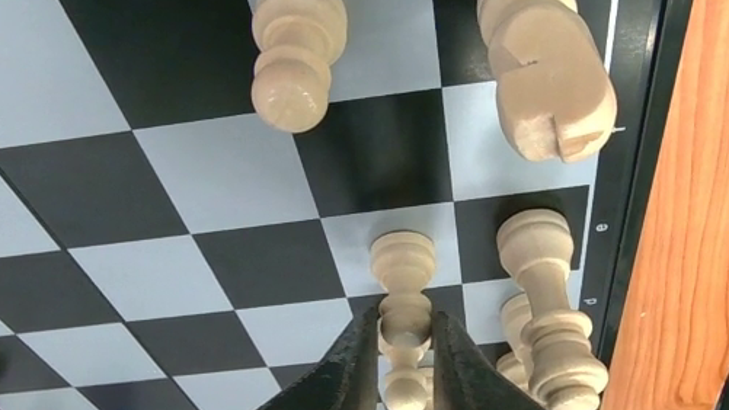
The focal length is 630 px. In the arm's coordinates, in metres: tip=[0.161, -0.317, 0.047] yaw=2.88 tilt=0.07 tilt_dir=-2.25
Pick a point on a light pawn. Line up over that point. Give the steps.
Light pawn: at (400, 256)
Spot straight below the gripper: (405, 322)
Gap right in the picture ~ -0.001 m
Gap up in the picture ~ 0.010 m
Picture right, in the arm's axes = (cos(yaw), sin(yaw)) = (cos(2.88), sin(2.88)) = (-0.966, 0.259)
Picture up, in the arm's axes = (-sin(yaw), cos(yaw)) = (-0.259, -0.966)
Move = gap right * picture right + gap up * picture up = -0.001 * (-0.966, 0.259) + 0.010 * (-0.259, -0.966) = (-0.002, -0.010) m
New position = tip + move = (0.161, -0.317) + (-0.002, -0.010) = (0.159, -0.327) m
Distance to move = sqrt((-0.002)**2 + (-0.010)**2) = 0.010 m
Already lined up (within 0.02 m)? 0.010 < 0.02, so yes
